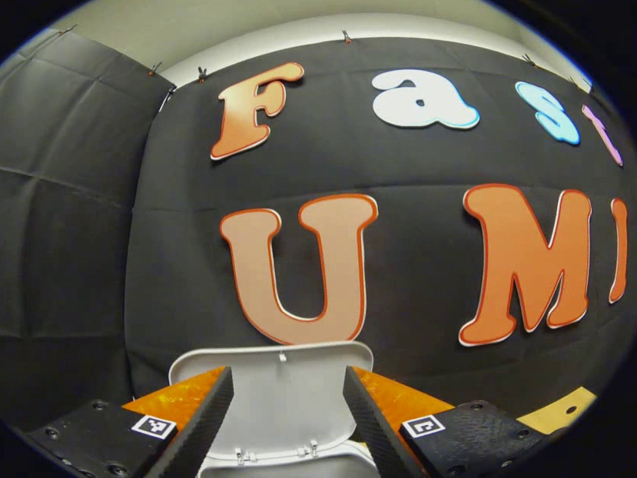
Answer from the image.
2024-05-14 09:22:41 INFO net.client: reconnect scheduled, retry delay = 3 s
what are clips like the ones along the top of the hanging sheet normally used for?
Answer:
they're used to hold fabric or paper in place.
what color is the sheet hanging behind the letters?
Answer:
black
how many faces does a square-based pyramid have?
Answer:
five faces
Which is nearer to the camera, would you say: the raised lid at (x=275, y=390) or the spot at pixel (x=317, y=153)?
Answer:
The raised lid at (x=275, y=390).
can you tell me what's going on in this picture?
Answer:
a gripper is in front of an open metal case, with big cut-out letters stuck on a dark backdrop behind it.
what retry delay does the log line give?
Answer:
the retry delay is 3 seconds.
